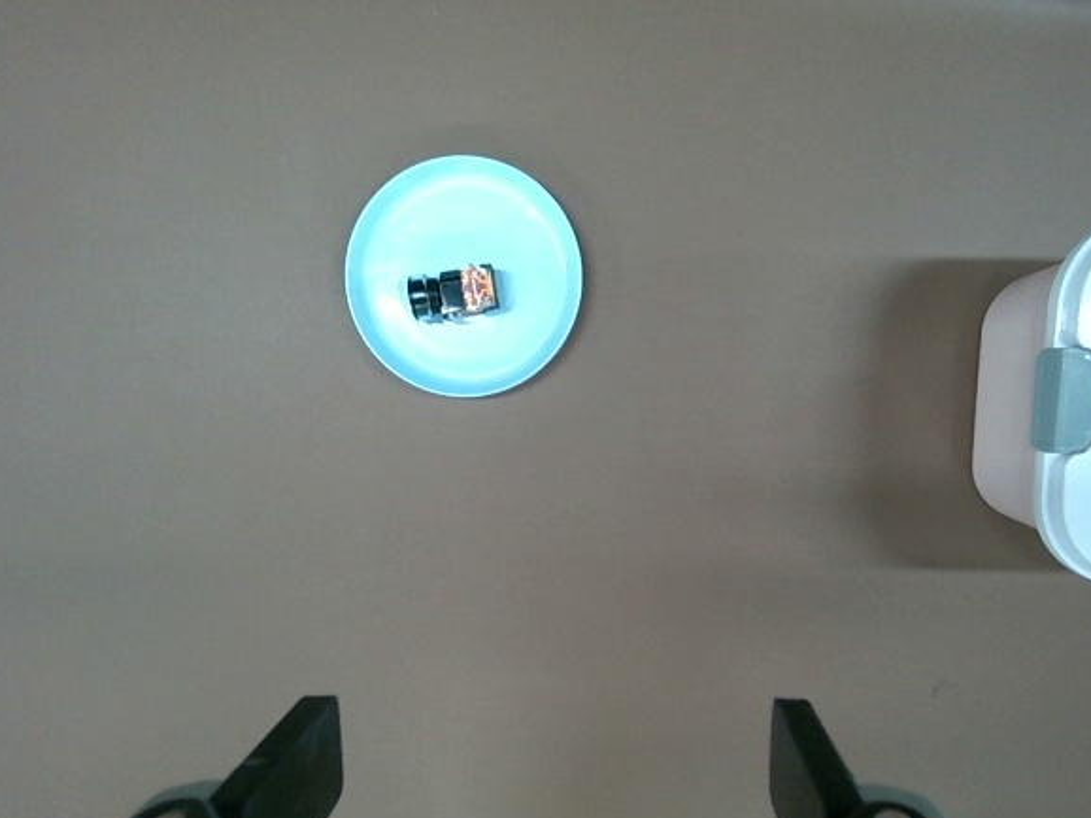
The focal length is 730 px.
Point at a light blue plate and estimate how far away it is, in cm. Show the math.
Position in the image: (452, 212)
Opposite edges: (464, 157), (464, 395)
Span in pixels = 395 - 157 = 238 px
Physical span ≈ 18.4 cm
Distance = focal length · physical span / span in pixels = 730 · 18.4 / 238 = 56.4 cm
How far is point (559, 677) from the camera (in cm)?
62.8
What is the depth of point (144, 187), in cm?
57.8
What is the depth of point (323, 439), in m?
0.602
